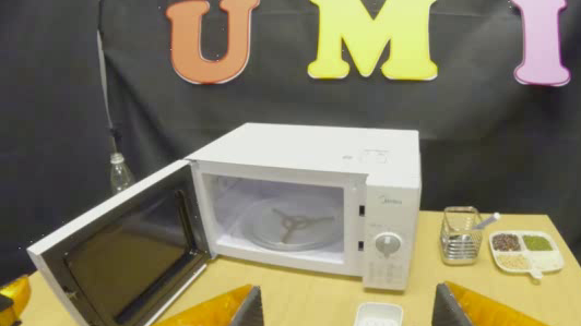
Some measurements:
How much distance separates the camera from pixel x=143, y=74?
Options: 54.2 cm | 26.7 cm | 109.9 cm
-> 109.9 cm
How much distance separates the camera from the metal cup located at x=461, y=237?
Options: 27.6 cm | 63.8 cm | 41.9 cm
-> 63.8 cm
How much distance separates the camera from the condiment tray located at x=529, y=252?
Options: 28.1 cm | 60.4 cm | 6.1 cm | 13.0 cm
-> 60.4 cm
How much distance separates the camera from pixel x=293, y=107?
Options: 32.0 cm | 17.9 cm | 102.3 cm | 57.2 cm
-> 102.3 cm
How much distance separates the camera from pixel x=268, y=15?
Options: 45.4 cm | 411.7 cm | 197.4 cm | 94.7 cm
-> 94.7 cm
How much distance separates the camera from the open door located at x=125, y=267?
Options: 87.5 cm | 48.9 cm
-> 48.9 cm
